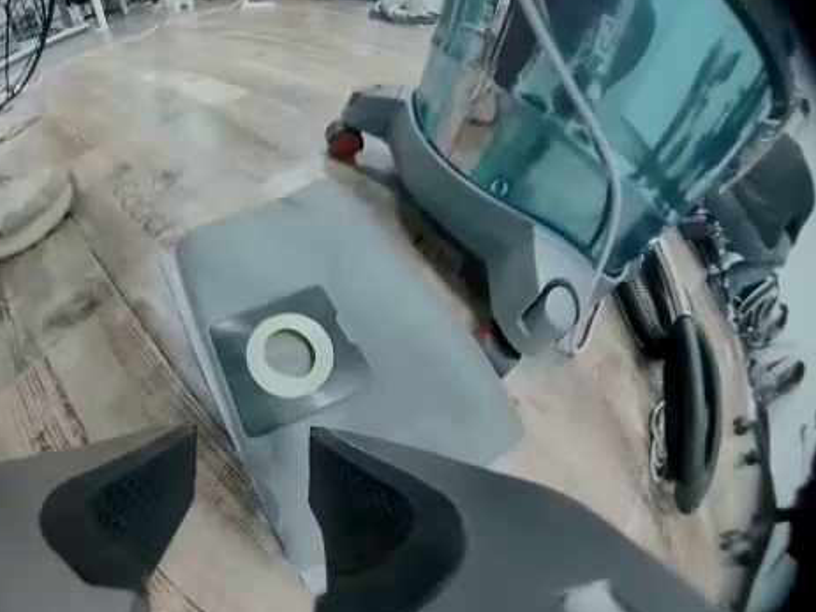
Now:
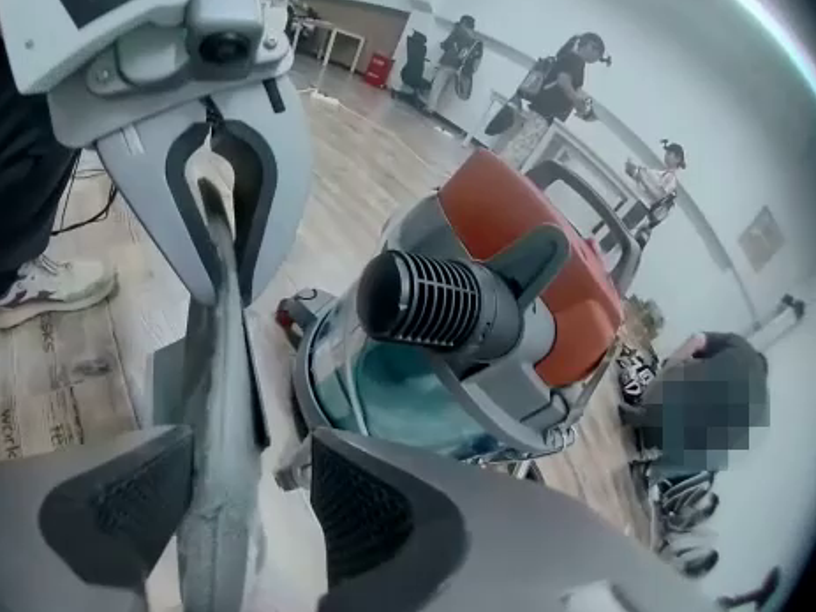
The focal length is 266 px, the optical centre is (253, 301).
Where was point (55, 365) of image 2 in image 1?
[16, 335]
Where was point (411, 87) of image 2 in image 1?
out of view
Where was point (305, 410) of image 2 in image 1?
[466, 225]
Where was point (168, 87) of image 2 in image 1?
out of view
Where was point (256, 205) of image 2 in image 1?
out of view
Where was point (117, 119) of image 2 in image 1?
out of view
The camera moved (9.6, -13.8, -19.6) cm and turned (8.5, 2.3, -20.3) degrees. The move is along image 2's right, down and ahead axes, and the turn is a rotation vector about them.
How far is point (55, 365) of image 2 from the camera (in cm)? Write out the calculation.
Same point in image 1: (16, 335)
Lens distortion: too large to triangulate
Depth ≈ 40.9 cm
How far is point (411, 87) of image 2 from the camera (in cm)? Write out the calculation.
Same point in image 1: out of view, so can't triangulate
Depth ≈ 311.8 cm
